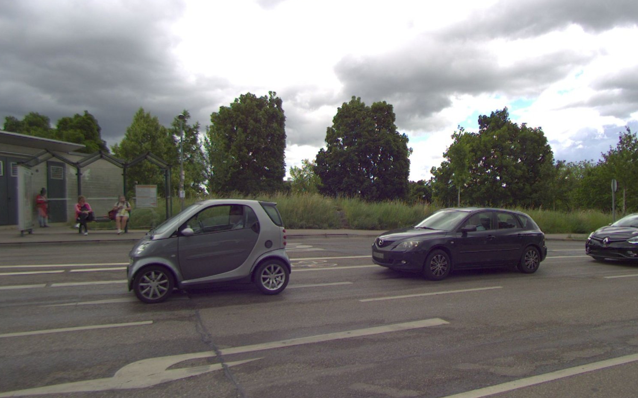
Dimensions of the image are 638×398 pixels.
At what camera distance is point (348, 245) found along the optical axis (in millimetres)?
12809

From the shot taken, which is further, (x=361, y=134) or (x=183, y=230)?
(x=361, y=134)

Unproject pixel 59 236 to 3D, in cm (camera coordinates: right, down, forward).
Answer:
(-788, 109, 1320)

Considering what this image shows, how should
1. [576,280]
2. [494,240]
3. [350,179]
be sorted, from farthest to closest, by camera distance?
[350,179] → [494,240] → [576,280]

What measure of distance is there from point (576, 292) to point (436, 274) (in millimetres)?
2461

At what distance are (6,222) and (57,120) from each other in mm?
25163

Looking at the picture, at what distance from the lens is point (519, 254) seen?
928 cm

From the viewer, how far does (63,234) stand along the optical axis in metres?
13.4

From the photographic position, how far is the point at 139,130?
34544 mm

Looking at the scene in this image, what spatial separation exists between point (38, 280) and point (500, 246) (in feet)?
29.0

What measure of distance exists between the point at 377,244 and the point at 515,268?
10.5 feet

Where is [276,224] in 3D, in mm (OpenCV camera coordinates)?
(-708, 408, 7061)

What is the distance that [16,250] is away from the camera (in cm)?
1104

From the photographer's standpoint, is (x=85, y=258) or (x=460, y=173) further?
(x=460, y=173)

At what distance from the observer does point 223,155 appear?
27.1 m

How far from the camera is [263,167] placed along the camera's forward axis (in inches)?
1340

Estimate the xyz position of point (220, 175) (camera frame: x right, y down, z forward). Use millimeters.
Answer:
(-6493, -1497, 28212)

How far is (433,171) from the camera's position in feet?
114

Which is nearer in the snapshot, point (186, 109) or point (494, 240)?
point (494, 240)

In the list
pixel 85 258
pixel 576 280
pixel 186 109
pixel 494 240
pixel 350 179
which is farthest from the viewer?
pixel 350 179

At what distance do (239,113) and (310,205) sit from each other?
1236 centimetres

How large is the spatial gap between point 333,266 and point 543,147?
30.9m

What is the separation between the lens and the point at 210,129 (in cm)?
2723
